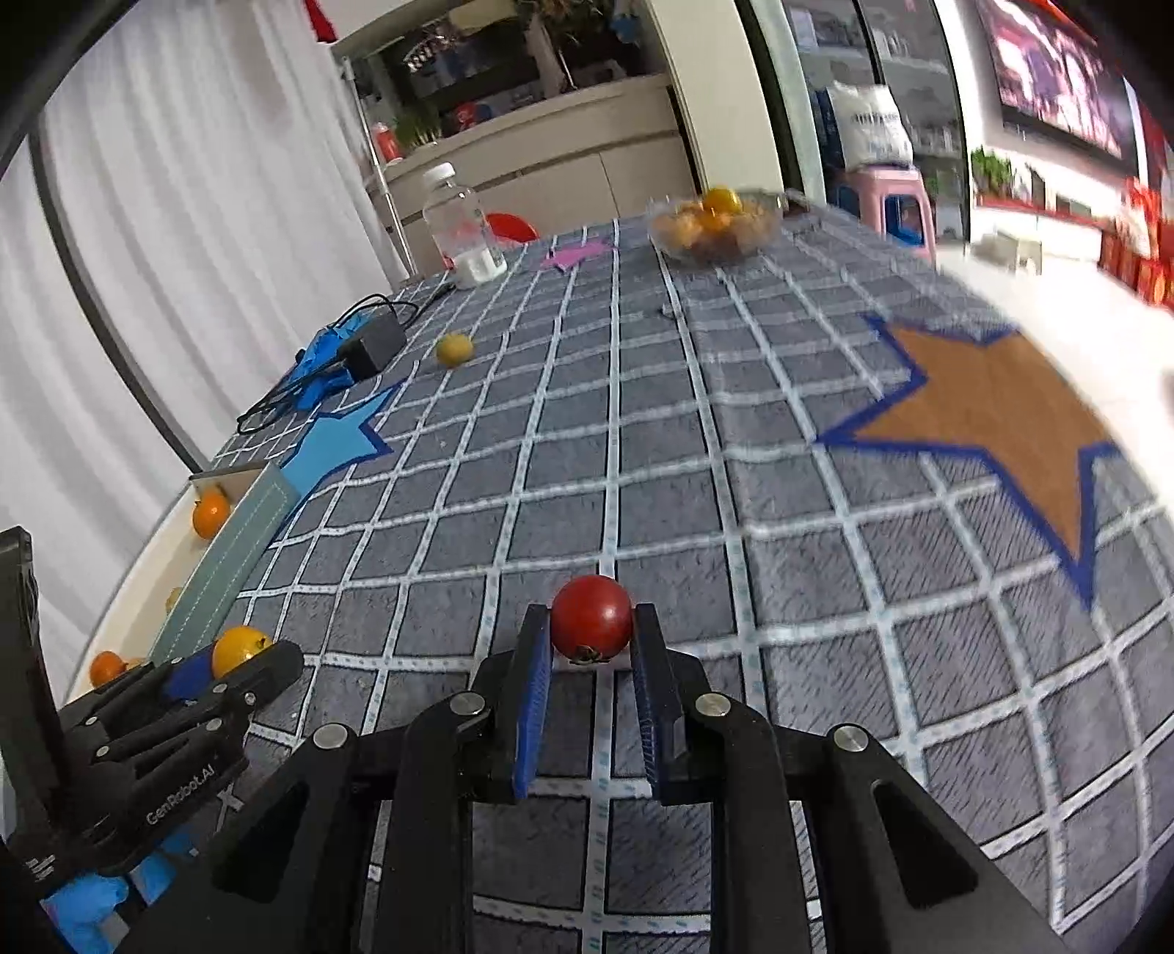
If two balls were rolled at equal speed straight from the camera, one to the orange fruit seen at (238, 643) and one to the yellow fruit seen at (454, 349), which object would be hit first, the yellow fruit seen at (454, 349) or the orange fruit seen at (238, 643)? Answer: the orange fruit
Of the orange fruit seen at (238, 643) or the small red tomato seen at (593, 607), which would a left-moving sweep hit last? Answer: the orange fruit
Which way must the camera pan, right or left, for the orange fruit seen at (238, 643) to leave the frame without ever passing the middle? Answer: right
Which wording, closer to or farther from, turns 'the orange fruit seen at (238, 643) is ___ the lens than the yellow fruit seen at (454, 349)' into an incorrect statement? Answer: farther from
